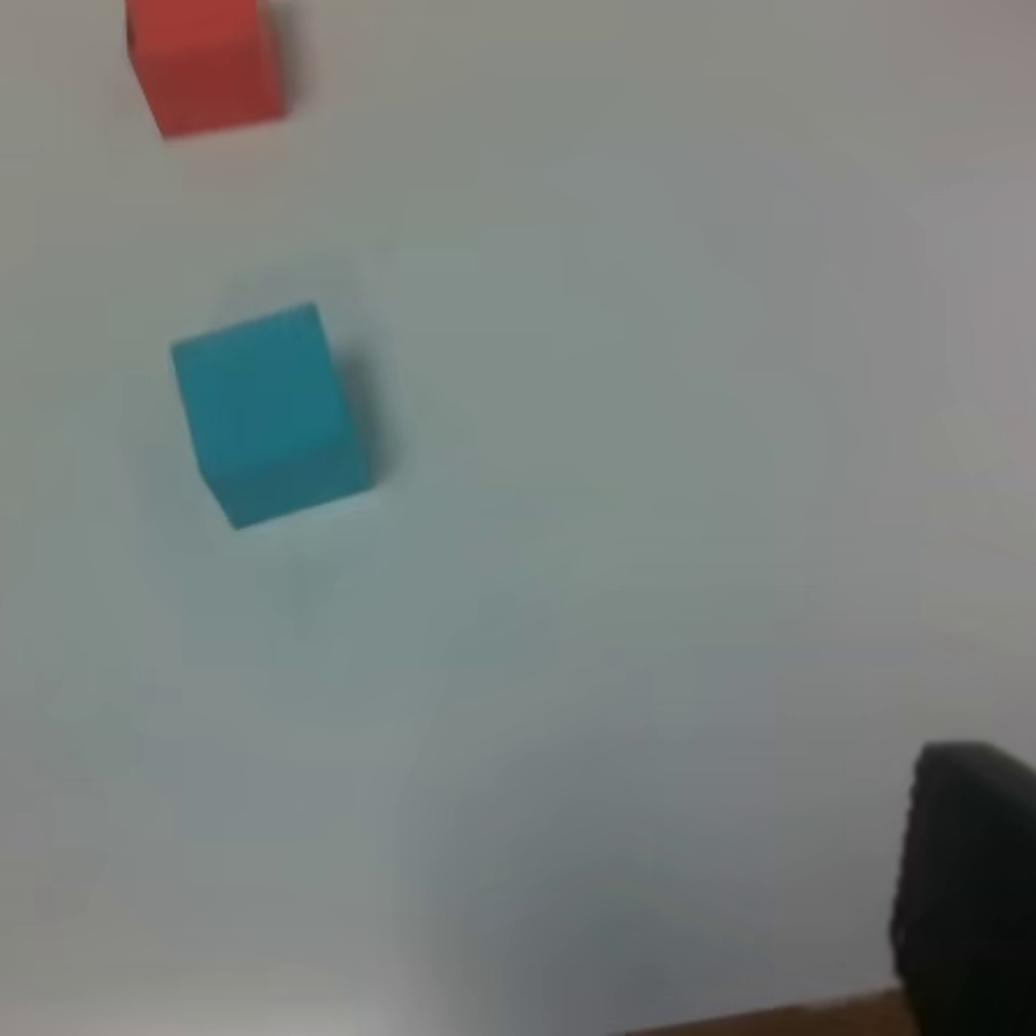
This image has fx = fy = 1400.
At what distance from the camera does the blue cube @ <266, 411> appear? Tell me briefly.
Measured from the camera, the blue cube @ <266, 411> is 34.4cm away.
For a two-finger grasp, how wide is the blue cube @ <266, 411>? Tell me briefly.
In reality, the blue cube @ <266, 411> is 3.9cm wide.
Depth of the white bench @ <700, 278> from the viewer? Answer in a sentence.
The distance from the camera to the white bench is 38.8cm.
Distance of the red cube @ <204, 31> from the lens? Answer in a sentence.
The distance from the camera to the red cube @ <204, 31> is 40.4cm.
